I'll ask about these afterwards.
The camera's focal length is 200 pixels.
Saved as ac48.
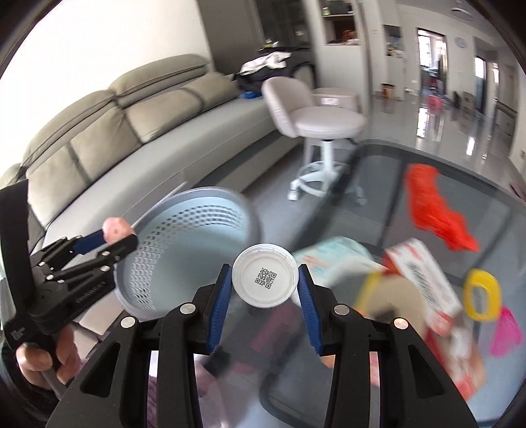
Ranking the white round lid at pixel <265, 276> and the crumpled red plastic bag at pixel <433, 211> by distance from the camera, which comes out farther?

crumpled red plastic bag

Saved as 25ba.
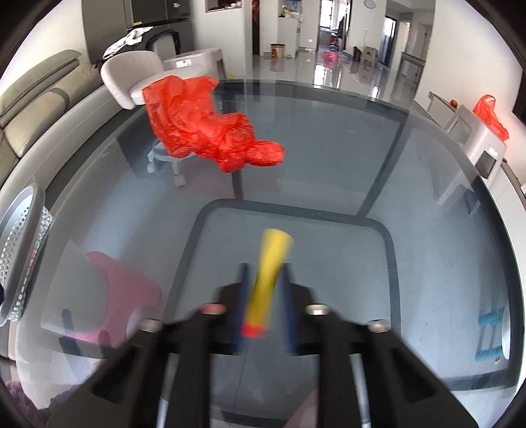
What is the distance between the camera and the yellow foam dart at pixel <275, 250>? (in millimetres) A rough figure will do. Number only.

124

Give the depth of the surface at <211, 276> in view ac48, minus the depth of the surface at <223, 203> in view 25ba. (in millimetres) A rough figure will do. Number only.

327

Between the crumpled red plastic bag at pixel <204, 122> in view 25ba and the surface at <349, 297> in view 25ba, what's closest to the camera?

surface at <349, 297> in view 25ba

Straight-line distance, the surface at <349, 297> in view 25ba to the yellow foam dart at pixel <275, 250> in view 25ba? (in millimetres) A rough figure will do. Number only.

62

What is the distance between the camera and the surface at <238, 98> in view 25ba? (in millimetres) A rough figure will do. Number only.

326

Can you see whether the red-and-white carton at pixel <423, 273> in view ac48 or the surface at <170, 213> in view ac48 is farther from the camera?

surface at <170, 213> in view ac48

